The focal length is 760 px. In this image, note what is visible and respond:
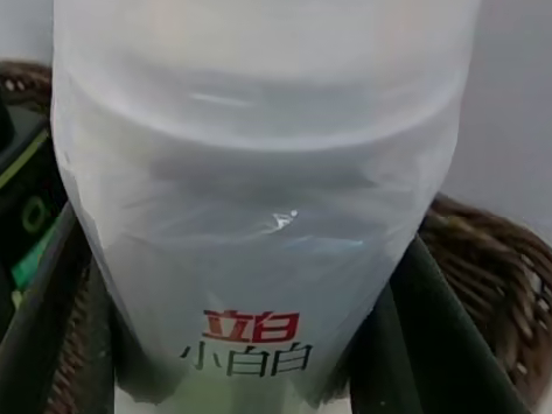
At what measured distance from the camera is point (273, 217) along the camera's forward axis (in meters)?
0.082

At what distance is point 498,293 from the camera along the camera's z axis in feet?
0.860

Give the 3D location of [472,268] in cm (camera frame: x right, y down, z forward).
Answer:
(6.5, 2.1, 26.9)

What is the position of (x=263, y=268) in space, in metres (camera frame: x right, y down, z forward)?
(-0.002, 0.007, 0.085)

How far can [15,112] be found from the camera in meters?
0.329

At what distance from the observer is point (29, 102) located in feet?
1.214

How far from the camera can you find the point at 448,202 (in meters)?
0.280

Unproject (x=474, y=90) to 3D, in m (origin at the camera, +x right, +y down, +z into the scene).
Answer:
(0.060, -0.036, 0.250)

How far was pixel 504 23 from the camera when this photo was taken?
23.2 cm

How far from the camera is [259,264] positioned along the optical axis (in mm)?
84

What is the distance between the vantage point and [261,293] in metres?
0.087

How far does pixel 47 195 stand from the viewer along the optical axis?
1.089ft
